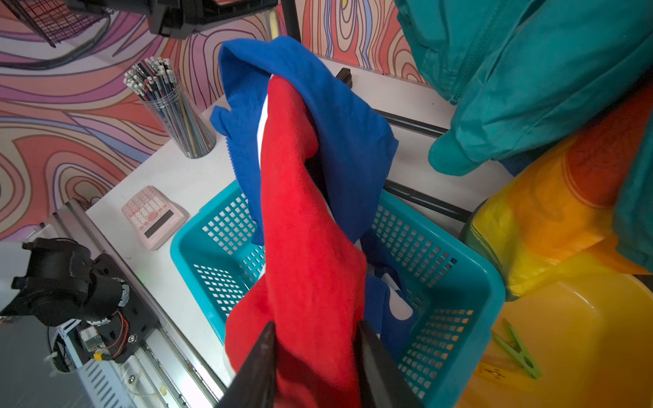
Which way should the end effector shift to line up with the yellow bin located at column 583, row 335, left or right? Right.
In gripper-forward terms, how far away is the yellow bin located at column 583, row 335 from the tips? 5.3 inches.
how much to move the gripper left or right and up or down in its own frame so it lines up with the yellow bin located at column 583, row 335 13.6 inches to the right, 7.4 inches down.
